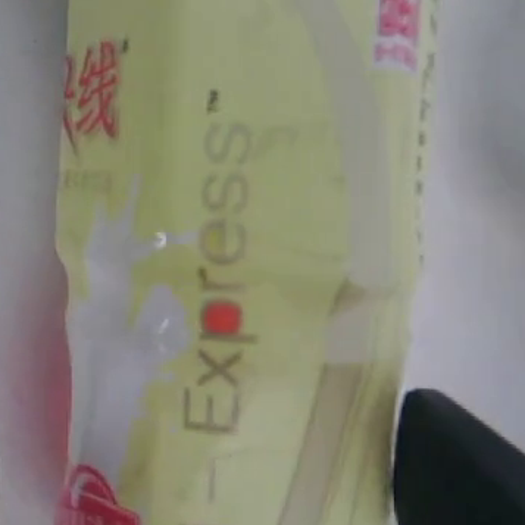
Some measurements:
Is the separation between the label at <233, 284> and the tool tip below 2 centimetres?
no
